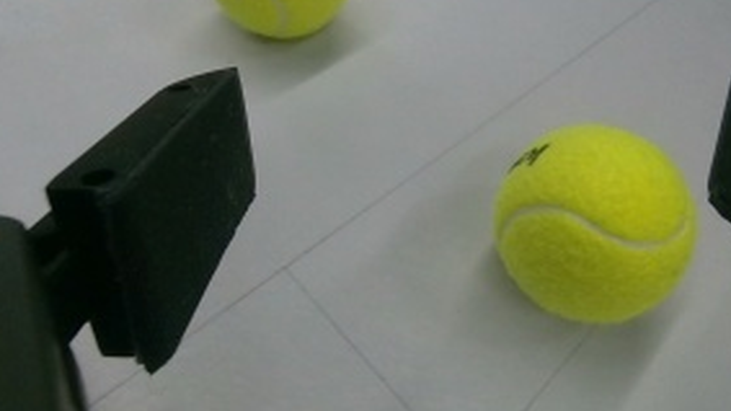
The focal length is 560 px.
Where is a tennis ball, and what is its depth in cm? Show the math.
Pixel: (597, 221)
Endpoints: (497, 223), (696, 223)
Apparent size = 696 - 497 = 199 px
Actual size ≈ 6.1 cm
Depth = focal length * actual size / apparent size = 560 * 6.1 / 199 = 17.2 cm
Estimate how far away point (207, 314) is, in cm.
18.6
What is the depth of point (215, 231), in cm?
8.7
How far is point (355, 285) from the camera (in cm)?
20.0
